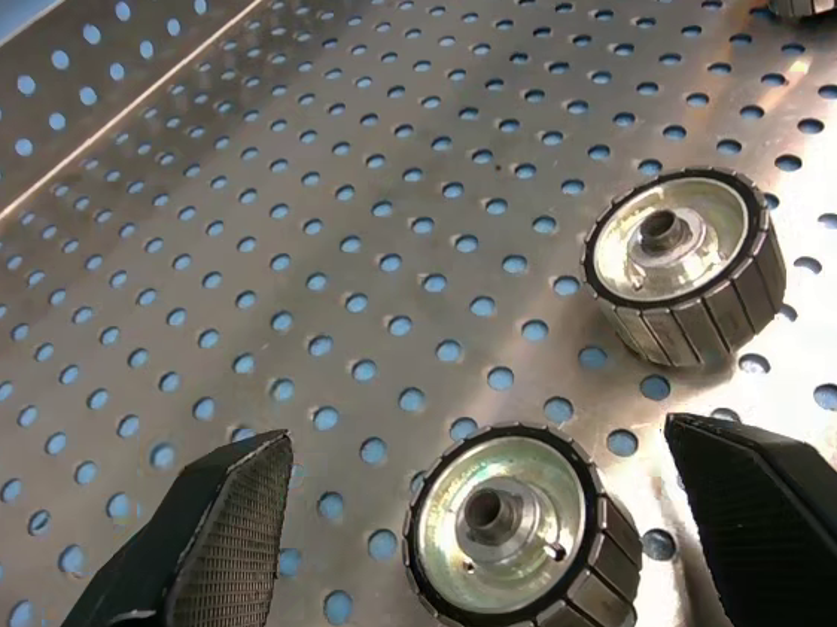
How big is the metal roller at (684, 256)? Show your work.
Actual size ≈ 3.9 cm
Opposite edges: (639, 186), (741, 344)
Size in the image = √((741 − 639)² + (344 − 186)²) = 188 px
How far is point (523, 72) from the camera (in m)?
0.189
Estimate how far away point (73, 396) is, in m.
0.167
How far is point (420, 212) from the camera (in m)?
0.170
